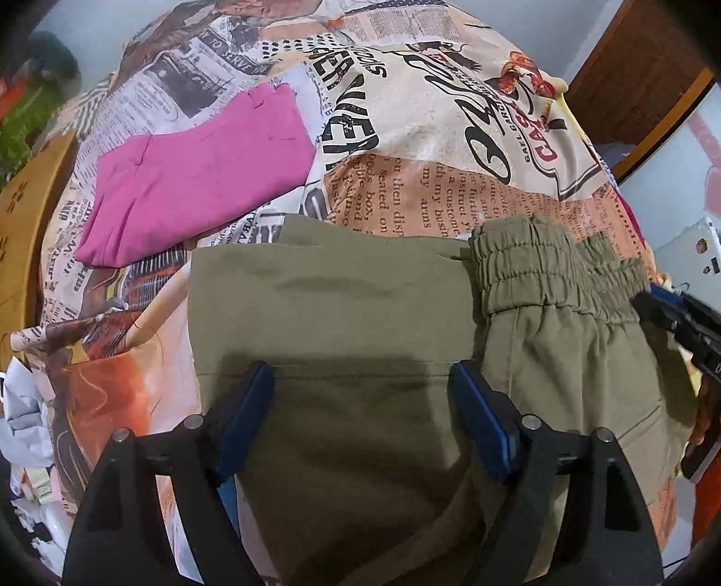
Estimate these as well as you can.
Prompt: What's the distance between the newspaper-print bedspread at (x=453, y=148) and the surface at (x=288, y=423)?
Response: 218 mm

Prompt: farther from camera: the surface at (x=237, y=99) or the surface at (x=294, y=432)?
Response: the surface at (x=237, y=99)

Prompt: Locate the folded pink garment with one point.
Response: (x=196, y=180)

